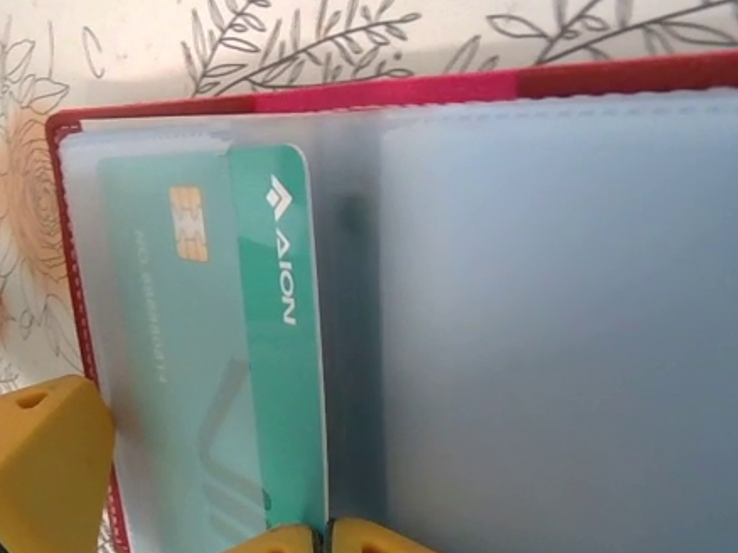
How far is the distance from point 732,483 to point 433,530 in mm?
38

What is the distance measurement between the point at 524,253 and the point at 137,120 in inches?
3.27

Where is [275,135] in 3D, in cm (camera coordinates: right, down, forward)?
(-1.3, -1.9, 9.1)

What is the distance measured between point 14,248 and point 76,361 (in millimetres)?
39

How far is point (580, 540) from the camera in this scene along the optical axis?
0.076m

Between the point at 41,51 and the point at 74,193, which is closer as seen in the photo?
the point at 74,193

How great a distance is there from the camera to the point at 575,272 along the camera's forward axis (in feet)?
0.233

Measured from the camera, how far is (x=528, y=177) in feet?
0.237

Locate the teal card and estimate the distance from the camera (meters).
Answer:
[280,370], 0.089 meters

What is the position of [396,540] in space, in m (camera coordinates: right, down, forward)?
(0.003, 0.033, 0.083)

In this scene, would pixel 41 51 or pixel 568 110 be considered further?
pixel 41 51

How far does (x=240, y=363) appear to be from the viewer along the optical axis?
0.310 feet

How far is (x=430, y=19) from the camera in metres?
0.085

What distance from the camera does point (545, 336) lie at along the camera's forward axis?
7.4 cm

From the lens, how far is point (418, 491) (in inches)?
3.53

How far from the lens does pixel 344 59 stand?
3.70 inches

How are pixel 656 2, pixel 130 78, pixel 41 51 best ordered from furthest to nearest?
pixel 41 51, pixel 130 78, pixel 656 2

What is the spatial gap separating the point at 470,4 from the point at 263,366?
53 millimetres
